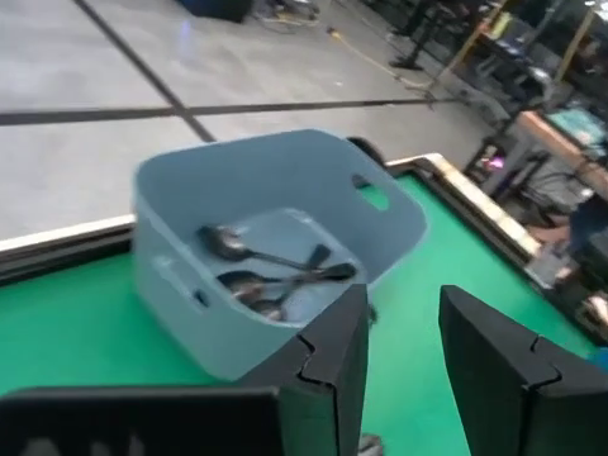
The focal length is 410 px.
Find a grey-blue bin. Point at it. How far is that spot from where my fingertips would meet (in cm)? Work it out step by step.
Where the fingertips would meet: at (404, 303), depth ≈ 11.0 cm
Grey-blue bin: at (274, 274), depth ≈ 44.5 cm
Forward = object depth − fingertip depth = 44.5 − 11.0 = 33.5 cm
Right of the fingertips ≈ -11.0 cm
Down from the fingertips ≈ 2.7 cm
Distance = √(forward² + right² + down²) = √(33.5² + (-11.0)² + 2.7²) = 35.4 cm
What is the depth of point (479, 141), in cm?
391.5
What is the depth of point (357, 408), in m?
0.084
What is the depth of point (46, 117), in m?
1.542
